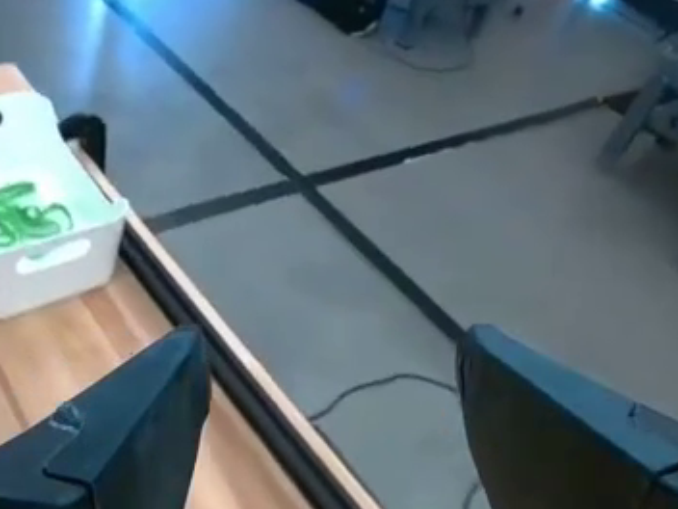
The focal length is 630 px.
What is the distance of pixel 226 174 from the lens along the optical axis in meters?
2.164

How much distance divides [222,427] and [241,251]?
144.9 centimetres

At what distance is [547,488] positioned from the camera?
8.1 cm

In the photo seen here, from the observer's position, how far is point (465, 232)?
227.0 cm

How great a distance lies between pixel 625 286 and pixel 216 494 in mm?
2141

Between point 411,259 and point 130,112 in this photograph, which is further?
point 130,112

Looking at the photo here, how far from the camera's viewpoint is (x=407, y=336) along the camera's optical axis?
1.813 m

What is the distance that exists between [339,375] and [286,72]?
1.679 metres

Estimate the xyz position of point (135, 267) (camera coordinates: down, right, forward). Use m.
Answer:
(0.011, -0.182, 0.547)

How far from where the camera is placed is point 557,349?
6.367 ft

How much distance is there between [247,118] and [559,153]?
143.3cm

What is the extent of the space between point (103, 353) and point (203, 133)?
6.324 feet

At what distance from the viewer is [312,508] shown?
1.442 feet

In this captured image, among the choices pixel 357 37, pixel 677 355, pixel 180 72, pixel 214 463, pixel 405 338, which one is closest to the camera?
pixel 214 463

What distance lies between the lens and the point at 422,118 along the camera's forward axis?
2.851m

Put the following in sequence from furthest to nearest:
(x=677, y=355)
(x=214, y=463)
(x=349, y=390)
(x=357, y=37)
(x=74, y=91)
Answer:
(x=357, y=37) → (x=74, y=91) → (x=677, y=355) → (x=349, y=390) → (x=214, y=463)

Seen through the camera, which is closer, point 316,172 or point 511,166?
point 316,172

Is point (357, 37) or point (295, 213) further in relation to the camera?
point (357, 37)

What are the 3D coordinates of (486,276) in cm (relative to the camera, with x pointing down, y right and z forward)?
(7.2, 47.7, 211.2)

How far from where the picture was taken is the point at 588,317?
82.37 inches

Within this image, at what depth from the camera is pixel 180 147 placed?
7.244ft

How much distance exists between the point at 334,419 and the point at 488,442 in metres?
1.482

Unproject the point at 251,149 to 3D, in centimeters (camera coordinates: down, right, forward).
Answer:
(-39.0, -32.9, 231.6)
